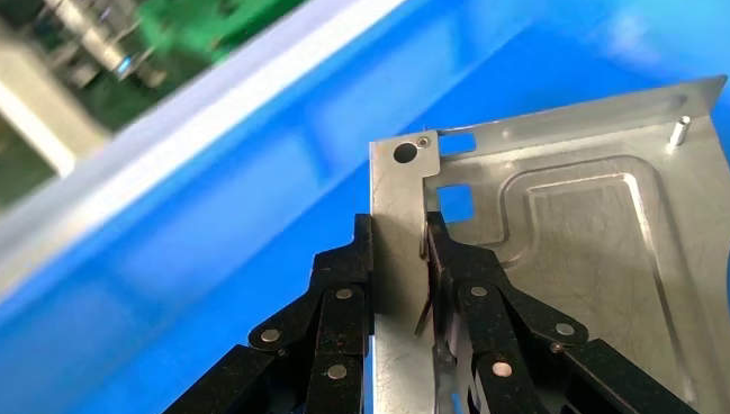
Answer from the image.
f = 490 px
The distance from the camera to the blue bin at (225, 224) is 297 mm.
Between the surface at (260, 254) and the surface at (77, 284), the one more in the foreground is the surface at (77, 284).
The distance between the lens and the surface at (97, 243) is 250 mm.
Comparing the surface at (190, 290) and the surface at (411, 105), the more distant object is the surface at (411, 105).
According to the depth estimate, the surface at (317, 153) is 320 mm from the camera.
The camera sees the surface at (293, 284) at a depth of 302 mm.
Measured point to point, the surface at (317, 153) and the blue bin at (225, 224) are 74 mm apart.
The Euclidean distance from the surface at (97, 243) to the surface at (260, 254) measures 101 mm.
